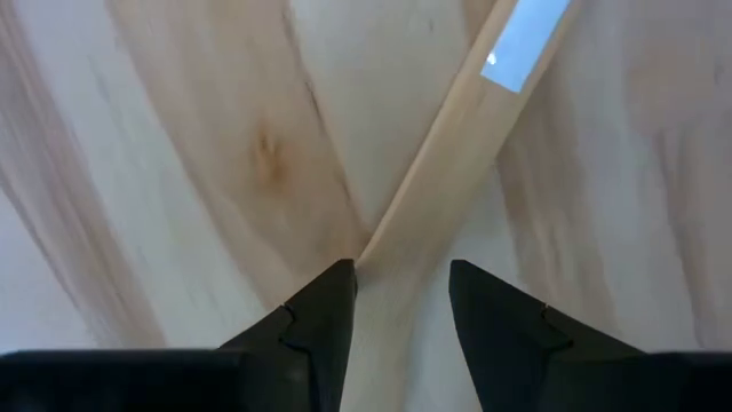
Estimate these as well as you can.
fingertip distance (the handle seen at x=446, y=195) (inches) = 1
